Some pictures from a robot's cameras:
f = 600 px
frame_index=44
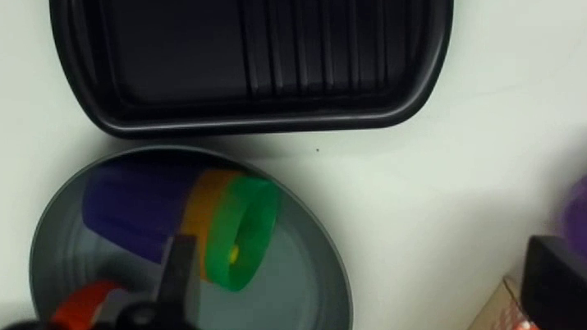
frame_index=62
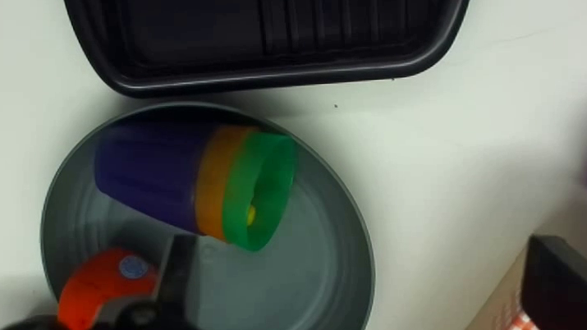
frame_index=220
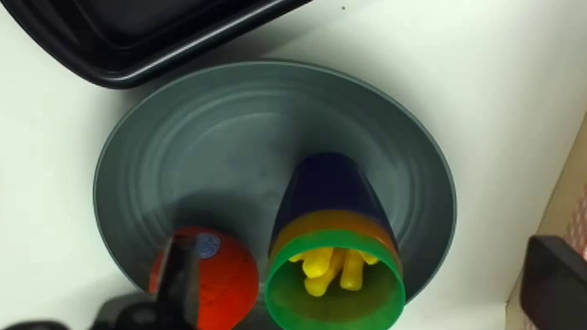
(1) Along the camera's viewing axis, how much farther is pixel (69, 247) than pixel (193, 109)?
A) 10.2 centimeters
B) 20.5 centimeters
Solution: A) 10.2 centimeters
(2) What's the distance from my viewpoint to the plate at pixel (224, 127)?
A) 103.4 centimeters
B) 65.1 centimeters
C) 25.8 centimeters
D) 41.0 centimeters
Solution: D) 41.0 centimeters
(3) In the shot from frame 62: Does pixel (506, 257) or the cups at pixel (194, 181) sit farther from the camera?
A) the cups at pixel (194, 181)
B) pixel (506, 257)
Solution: B) pixel (506, 257)
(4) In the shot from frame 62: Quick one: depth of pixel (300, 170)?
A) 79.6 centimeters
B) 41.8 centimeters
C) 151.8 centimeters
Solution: B) 41.8 centimeters
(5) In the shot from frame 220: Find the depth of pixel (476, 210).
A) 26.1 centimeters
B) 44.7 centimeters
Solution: B) 44.7 centimeters
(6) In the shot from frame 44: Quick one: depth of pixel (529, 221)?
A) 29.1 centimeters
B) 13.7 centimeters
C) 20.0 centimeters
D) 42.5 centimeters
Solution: D) 42.5 centimeters
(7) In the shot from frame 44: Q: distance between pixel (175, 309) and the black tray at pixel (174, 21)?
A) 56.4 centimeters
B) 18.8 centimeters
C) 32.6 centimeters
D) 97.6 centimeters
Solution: C) 32.6 centimeters
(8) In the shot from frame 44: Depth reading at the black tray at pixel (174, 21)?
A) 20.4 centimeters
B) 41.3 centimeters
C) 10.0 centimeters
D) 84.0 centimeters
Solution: B) 41.3 centimeters
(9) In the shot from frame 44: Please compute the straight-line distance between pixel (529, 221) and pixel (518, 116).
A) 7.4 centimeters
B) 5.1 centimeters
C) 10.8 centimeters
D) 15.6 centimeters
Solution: A) 7.4 centimeters
